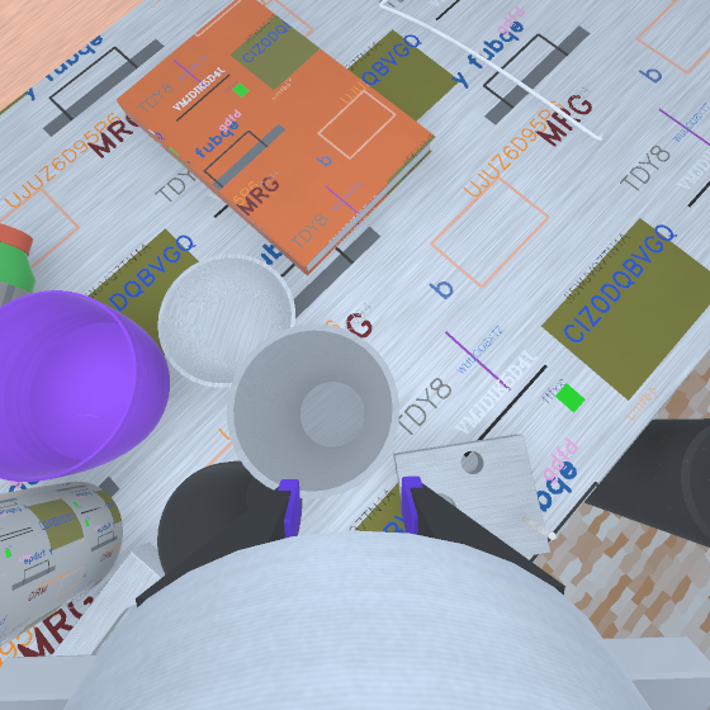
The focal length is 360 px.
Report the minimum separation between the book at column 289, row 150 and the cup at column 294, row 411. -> 8.1 cm
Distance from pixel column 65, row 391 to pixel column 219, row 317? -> 12.5 cm
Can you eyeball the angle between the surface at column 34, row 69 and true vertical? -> 0°
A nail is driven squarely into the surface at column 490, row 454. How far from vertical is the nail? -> 1°
